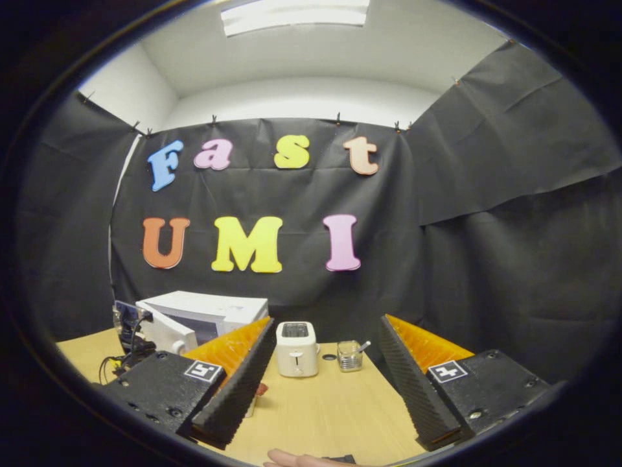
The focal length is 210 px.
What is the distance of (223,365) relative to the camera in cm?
7.8

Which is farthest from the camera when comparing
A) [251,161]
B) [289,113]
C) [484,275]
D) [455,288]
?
[289,113]

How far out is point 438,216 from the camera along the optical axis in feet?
2.620

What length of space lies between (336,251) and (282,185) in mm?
469

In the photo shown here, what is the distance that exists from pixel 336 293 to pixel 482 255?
26.21 inches

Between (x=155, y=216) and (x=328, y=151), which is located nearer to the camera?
(x=155, y=216)

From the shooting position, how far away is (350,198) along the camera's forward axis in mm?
1036

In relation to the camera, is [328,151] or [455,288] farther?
[328,151]

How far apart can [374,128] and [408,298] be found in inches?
45.67

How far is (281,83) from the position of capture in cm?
144.6

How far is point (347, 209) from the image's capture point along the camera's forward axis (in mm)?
1018

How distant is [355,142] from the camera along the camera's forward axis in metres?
1.103

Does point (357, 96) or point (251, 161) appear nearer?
point (251, 161)

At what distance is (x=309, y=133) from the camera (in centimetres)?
112.9

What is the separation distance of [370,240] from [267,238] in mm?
504

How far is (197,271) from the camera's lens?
0.912 metres

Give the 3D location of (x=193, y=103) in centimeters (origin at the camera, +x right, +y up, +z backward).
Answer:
(-114.7, 141.2, -136.5)

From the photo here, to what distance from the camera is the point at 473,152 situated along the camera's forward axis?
565 mm

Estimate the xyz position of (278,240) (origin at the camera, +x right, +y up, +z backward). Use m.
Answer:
(-0.155, -0.041, -0.993)

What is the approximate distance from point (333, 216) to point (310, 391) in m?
0.848

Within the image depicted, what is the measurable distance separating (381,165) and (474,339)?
3.514 ft

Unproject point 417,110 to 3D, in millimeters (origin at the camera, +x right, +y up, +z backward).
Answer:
(994, 1346, -1459)

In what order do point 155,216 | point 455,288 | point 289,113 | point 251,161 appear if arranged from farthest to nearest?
point 289,113, point 251,161, point 155,216, point 455,288
